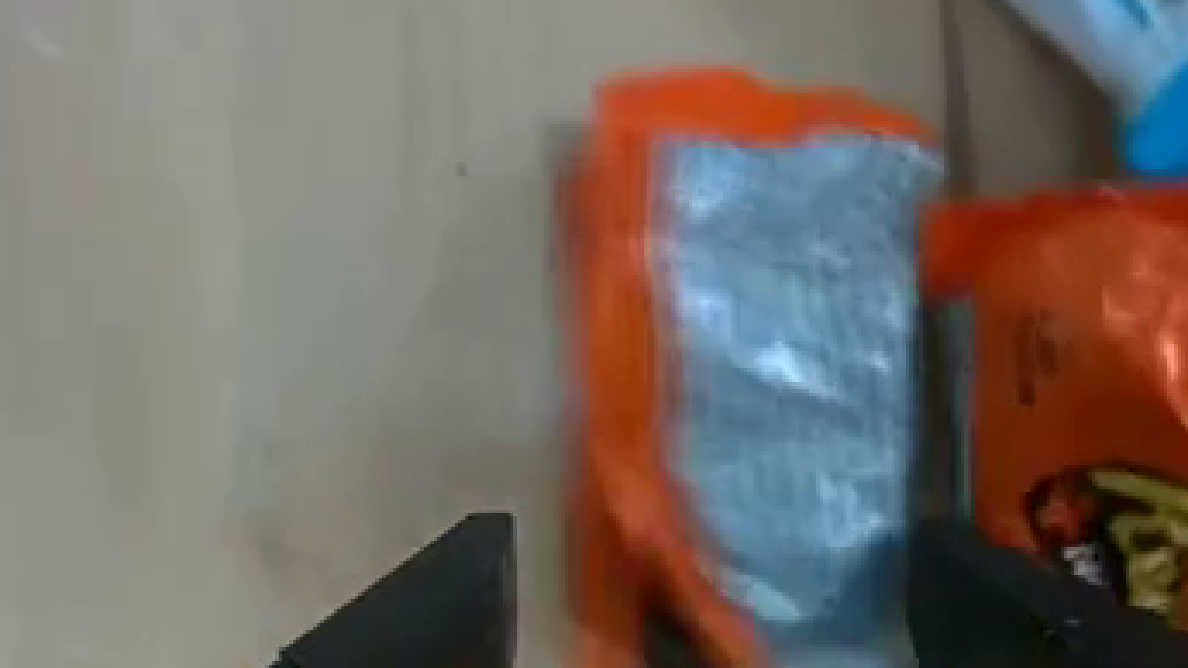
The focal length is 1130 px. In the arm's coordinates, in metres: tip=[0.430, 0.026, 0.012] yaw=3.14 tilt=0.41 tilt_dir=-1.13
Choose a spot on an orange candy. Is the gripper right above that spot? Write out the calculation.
Orange candy: pixel (731, 428)
Where the gripper would land: (749, 581)
Error right in the picture ≈ -0.001 m
Error up in the picture ≈ 0.015 m
Picture right, in the arm's axes = (cos(yaw), sin(yaw)) = (cos(3.14), sin(3.14)) = (-1.000, 0.002)
Picture up, in the arm's axes = (-sin(yaw), cos(yaw)) = (-0.002, -1.000)
Move = error right × picture right + error up × picture up = -0.001 × (-1.000, 0.002) + 0.015 × (-0.002, -1.000) = (0.001, -0.015) m
Target = tip + move = (0.430, 0.026) + (0.001, -0.015) = (0.431, 0.011) m
Length of the move = √(0.001² + (-0.015)²) = 0.015 m
Lined up (within 0.02 m)? 0.015 < 0.02, so yes
